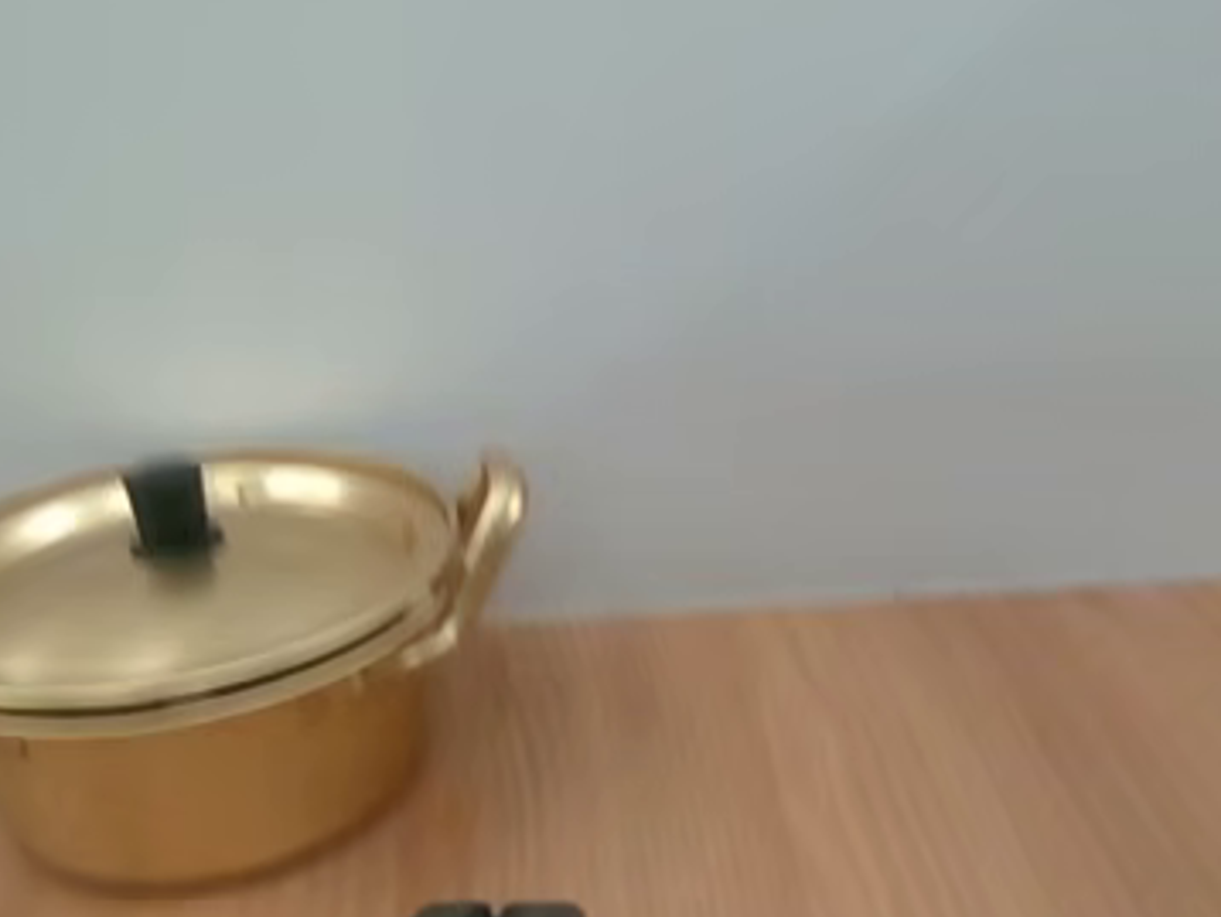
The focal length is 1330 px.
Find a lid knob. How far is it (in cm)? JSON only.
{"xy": [162, 489], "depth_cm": 37.8}
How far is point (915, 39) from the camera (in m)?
0.420
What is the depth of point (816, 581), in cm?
50.9
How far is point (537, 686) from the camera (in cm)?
46.9
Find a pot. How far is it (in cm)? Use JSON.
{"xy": [179, 652], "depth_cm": 34.5}
